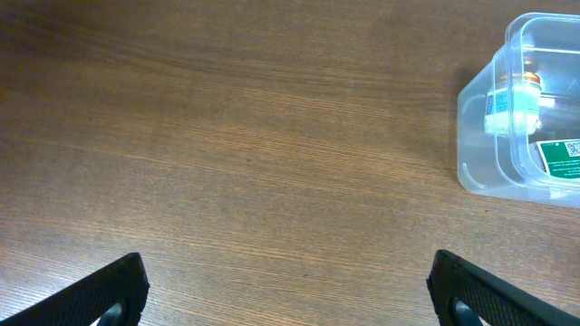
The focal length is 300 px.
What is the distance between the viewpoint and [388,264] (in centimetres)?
27.1

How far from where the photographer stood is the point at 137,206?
11.35 inches

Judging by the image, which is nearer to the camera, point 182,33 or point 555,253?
point 555,253

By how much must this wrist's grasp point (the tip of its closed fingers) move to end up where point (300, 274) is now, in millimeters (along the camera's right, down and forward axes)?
(10, 68, 175)

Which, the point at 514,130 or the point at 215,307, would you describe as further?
the point at 215,307

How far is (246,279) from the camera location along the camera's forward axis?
270 mm

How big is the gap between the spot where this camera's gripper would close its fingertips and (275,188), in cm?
19.6

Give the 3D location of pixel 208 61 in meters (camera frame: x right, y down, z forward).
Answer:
(-0.091, -0.114, 0.326)

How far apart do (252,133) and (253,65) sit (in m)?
0.079

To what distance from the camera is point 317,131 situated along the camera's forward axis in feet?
0.996

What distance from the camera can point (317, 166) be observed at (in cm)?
29.5

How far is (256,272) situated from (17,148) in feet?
0.925

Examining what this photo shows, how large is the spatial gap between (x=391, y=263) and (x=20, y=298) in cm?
34.5

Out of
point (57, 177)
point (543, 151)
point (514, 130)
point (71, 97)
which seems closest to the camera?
point (514, 130)

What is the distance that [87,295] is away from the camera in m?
0.069

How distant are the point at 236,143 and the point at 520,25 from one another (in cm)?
25.3

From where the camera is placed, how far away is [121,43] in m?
0.334

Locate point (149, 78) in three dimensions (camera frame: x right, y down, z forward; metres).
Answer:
(-0.156, -0.094, 0.322)

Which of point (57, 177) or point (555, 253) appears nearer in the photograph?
point (555, 253)

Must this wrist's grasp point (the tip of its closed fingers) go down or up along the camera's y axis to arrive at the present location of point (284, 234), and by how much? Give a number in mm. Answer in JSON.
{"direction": "down", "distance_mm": 33}

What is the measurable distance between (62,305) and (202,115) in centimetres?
26.5

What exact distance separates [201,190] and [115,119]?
125 millimetres

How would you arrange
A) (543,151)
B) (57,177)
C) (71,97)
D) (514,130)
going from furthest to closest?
1. (71,97)
2. (57,177)
3. (543,151)
4. (514,130)

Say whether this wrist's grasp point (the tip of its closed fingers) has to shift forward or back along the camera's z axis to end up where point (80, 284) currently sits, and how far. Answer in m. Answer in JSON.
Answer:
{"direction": "back", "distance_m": 0.024}

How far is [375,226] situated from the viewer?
0.279m

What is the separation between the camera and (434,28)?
1.085 feet

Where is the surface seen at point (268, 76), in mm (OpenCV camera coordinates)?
(-24, -95, 320)
